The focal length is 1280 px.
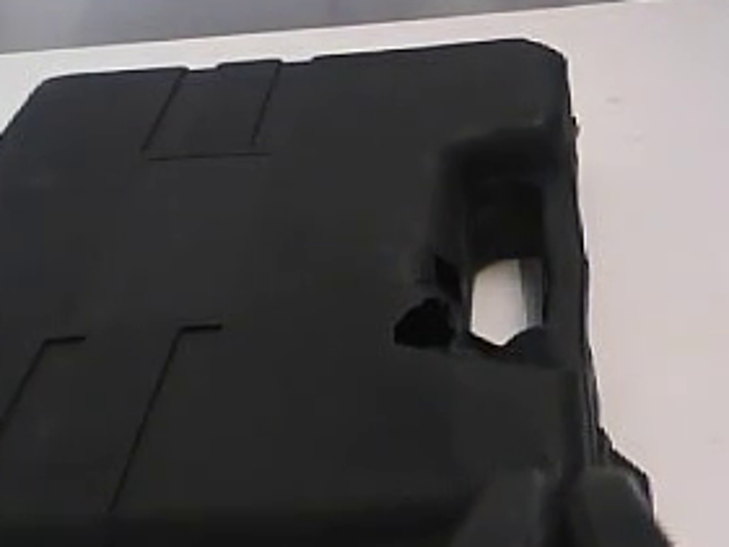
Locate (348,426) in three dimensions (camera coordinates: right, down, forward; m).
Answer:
(-0.004, 0.039, 0.328)

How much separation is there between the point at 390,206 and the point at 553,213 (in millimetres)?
61

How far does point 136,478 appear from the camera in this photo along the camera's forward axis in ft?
1.068

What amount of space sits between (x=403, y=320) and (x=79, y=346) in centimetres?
9.2

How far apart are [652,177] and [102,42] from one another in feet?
1.437

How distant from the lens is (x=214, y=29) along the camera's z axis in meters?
0.831

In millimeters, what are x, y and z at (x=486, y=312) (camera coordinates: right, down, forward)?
(44, 14, 460)

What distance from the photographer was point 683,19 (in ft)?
2.133

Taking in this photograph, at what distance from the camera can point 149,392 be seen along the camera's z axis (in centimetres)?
35.3

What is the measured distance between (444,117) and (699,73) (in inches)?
7.36

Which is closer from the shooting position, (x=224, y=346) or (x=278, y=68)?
(x=224, y=346)

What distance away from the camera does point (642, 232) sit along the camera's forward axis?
488 millimetres

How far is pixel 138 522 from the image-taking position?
1.032ft

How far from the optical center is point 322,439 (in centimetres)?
32.5

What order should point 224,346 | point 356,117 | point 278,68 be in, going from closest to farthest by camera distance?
point 224,346, point 356,117, point 278,68

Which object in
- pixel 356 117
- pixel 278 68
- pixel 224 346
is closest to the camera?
pixel 224 346

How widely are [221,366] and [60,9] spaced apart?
0.533 metres

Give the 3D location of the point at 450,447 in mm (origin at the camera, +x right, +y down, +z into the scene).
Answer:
(21, 43, 315)

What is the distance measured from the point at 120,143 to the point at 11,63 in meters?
0.268

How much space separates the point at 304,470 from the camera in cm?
31.8

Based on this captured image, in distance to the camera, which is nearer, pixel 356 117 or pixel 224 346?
pixel 224 346

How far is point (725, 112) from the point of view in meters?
0.558
